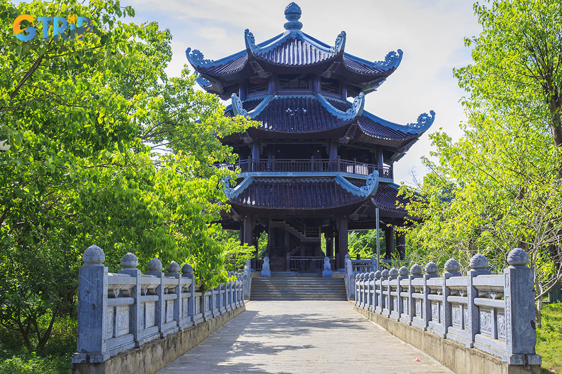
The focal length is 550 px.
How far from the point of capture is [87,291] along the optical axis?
6113 mm

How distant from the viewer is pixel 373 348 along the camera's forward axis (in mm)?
10617

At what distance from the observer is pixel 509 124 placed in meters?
12.5

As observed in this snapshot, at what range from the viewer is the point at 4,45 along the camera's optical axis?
21.5 ft

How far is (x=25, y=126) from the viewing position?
7.48 metres

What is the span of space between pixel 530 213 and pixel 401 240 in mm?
21675

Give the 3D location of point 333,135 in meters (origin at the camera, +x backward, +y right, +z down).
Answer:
(-30.23, 2.90, -2.87)

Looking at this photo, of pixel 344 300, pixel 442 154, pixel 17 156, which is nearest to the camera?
pixel 17 156

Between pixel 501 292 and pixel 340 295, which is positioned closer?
pixel 501 292

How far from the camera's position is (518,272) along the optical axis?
6027 mm

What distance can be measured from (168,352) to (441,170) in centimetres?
995

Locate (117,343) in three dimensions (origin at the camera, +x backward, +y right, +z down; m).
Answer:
(-6.69, -2.00, 1.92)

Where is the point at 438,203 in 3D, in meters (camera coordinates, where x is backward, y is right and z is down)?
(-15.22, 4.40, 0.47)

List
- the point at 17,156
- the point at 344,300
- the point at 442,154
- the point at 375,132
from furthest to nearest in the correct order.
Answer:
the point at 375,132
the point at 344,300
the point at 442,154
the point at 17,156

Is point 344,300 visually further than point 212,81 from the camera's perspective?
No

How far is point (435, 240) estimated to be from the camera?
46.2 feet

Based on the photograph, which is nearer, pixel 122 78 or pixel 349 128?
pixel 122 78

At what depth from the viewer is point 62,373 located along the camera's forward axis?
25.8ft

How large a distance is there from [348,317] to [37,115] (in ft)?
43.2

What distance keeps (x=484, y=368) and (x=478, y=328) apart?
28.3 inches

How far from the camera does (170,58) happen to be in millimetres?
16047

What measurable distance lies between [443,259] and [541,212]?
30.8 ft

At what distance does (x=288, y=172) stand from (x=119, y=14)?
23.6 metres
